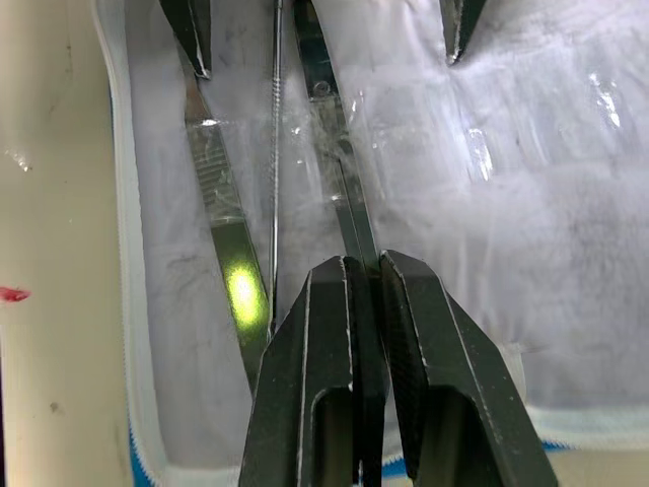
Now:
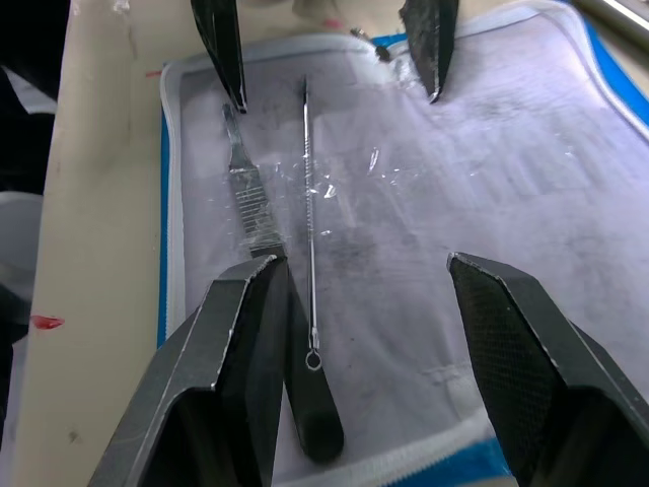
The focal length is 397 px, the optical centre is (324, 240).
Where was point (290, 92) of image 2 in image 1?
[259, 7]
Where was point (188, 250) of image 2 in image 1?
[146, 222]
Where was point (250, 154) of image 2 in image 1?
[209, 103]
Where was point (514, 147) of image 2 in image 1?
[533, 93]
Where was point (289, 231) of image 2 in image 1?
[253, 205]
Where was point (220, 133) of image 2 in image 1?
[175, 71]
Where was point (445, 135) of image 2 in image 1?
[448, 76]
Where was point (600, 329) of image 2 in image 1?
[584, 331]
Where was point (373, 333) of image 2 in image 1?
hidden
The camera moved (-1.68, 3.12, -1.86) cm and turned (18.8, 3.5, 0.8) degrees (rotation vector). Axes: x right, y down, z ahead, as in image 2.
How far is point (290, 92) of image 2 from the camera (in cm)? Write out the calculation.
In image 1: (259, 7)
Lens distortion: small
Corrected for the turn = (259, 7) rotated by (-18.8, -3.5, -0.8) degrees = (241, 158)
Disparity in y = 158 - 92 = 66 px
Pixels from centre = 158 - 240 = -82 px
Depth = (focal length * move down - pixels from centre * move ahead) / disparity = (397 * 3.12 - (-82) * (-1.86)) / 66 = (1238.64 - 152.52) / 66 = 1086.12 / 66 = 16.5 cm
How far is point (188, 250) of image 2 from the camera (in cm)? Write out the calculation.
In image 1: (146, 222)
Lens distortion: small
Corrected for the turn = (146, 222) rotated by (-18.8, -3.5, -0.8) degrees = (108, 360)
Disparity in y = 360 - 250 = 110 px
Pixels from centre = 360 - 240 = 120 px
Depth = (focal length * move down - pixels from centre * move ahead) / disparity = (397 * 3.12 - 120 * (-1.86)) / 110 = (1238.64 - (-223.2)) / 110 = 1461.84 / 110 = 13.3 cm
